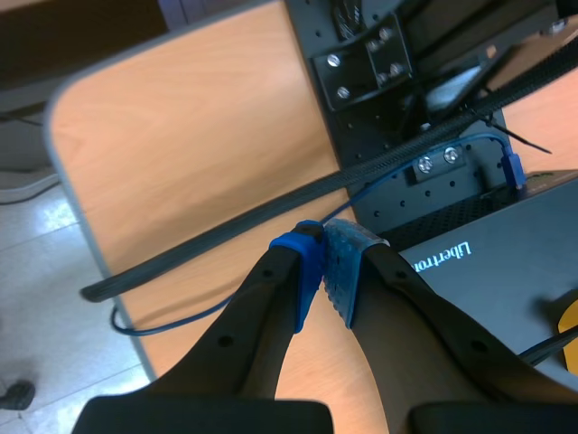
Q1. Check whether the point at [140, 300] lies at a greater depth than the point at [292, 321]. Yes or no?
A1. Yes.

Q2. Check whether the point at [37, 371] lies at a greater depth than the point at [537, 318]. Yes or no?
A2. Yes.

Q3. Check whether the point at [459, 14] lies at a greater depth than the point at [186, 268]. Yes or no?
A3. No.

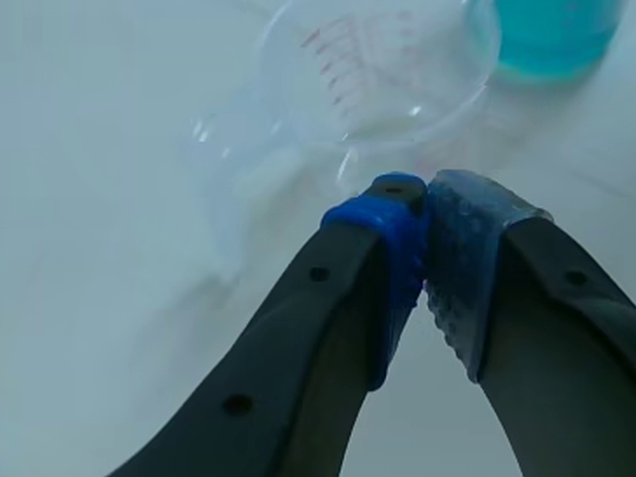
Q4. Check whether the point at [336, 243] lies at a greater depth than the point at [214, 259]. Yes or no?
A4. No.

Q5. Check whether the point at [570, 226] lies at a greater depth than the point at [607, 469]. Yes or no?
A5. Yes.

